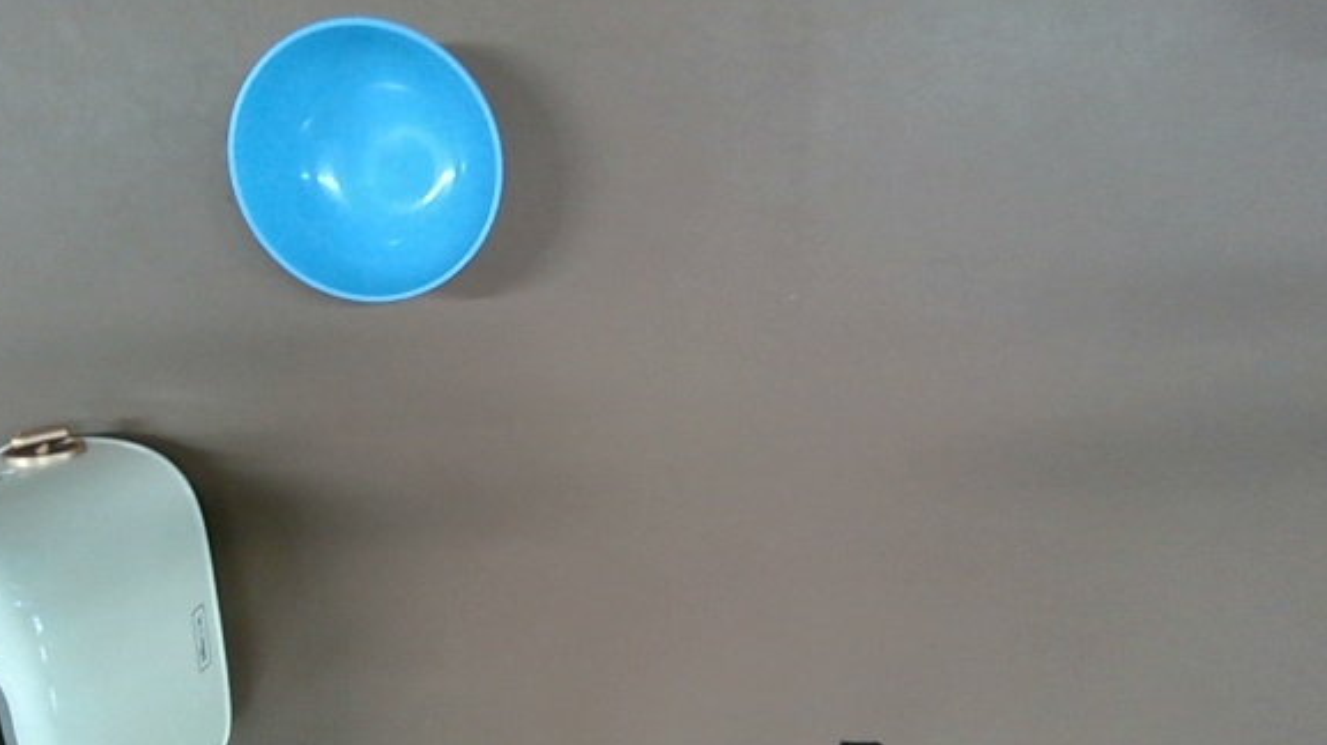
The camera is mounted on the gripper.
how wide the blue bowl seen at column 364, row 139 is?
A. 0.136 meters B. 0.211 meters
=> A.
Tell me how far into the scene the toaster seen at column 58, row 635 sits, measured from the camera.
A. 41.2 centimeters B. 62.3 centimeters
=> A.
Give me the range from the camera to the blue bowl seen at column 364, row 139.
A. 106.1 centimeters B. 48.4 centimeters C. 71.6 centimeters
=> B.
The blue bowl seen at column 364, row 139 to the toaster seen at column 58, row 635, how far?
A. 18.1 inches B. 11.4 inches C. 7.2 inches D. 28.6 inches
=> B.
